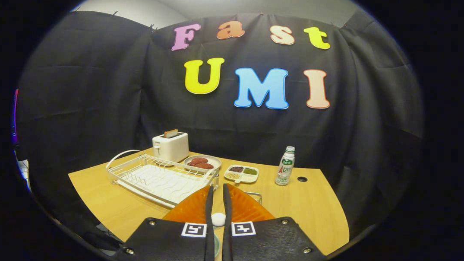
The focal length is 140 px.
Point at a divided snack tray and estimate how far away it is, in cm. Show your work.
Location: (242, 173)
Edges: (224, 172), (258, 176)
Apparent size = √((258 − 224)² + (176 − 172)²) = 34 px
Physical size ≈ 15.9 cm
Distance = focal length × physical size ÷ apparent size = 140 × 15.9 ÷ 34 = 65.5 cm
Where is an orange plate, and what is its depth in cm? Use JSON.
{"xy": [194, 209], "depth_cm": 8.3}
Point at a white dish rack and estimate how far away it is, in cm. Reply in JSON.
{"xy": [156, 178], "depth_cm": 53.6}
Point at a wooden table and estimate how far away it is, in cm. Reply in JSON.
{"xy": [311, 210], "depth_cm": 32.5}
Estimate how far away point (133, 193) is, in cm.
41.1
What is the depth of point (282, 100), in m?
0.788
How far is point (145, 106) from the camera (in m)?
1.075
